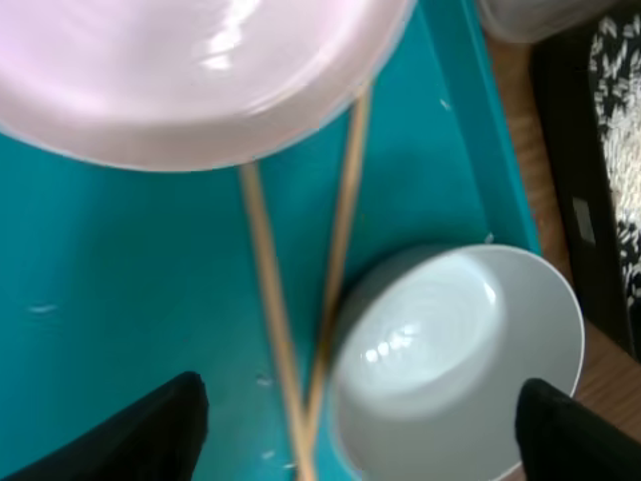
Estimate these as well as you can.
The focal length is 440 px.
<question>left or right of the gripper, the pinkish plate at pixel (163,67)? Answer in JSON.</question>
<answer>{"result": "left"}</answer>
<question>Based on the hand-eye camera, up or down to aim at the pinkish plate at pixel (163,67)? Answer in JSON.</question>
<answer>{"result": "up"}</answer>
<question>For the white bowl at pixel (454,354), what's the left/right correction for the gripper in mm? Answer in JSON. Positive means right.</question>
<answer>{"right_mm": 48}</answer>
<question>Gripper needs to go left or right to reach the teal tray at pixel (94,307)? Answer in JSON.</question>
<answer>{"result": "left"}</answer>
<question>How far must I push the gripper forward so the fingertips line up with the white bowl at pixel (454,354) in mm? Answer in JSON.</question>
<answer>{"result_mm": 106}</answer>
